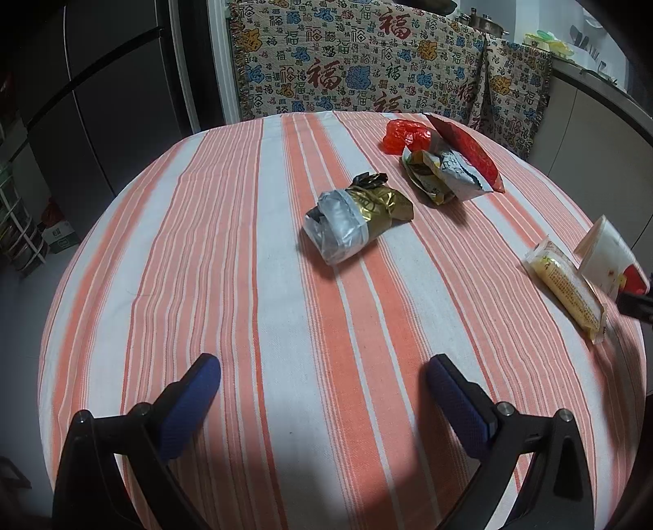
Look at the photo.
Query: As seen in the photo, which lies farther from the camera: the point at (321, 106) or the point at (188, 161)?
Result: the point at (321, 106)
Query: How far from the camera would you say the point at (319, 238) is? In mm, please.
Result: 136 millimetres
Query: Identify the one closer to the camera: the point at (367, 70) or the point at (458, 131).
Result: the point at (458, 131)
Query: Estimate how far from the lens the point at (234, 78) is. In mm, please.
Result: 599 millimetres
Query: What depth does the camera see the point at (195, 113) at? In mm, please.
Result: 629 millimetres
